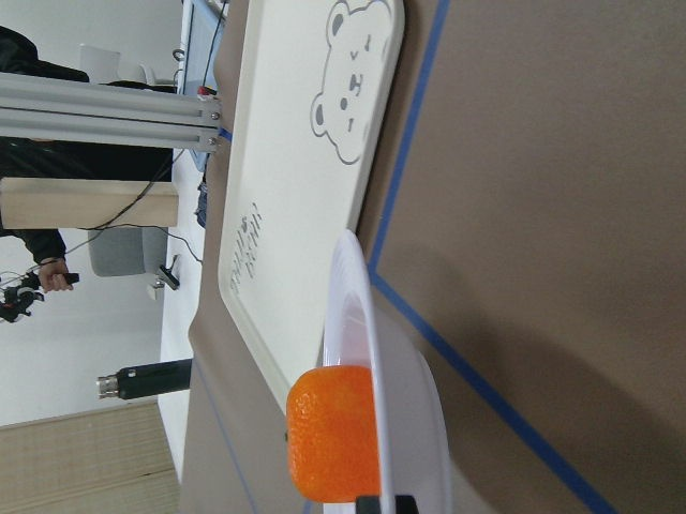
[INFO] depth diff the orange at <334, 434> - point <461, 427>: -9 centimeters.
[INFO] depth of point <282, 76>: 47 centimeters.
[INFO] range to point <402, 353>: 18 centimeters.
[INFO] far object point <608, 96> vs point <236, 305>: Point <236, 305>.
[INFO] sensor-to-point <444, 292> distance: 29 centimeters.
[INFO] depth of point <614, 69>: 20 centimeters.
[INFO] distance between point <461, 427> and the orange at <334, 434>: 12 centimeters.
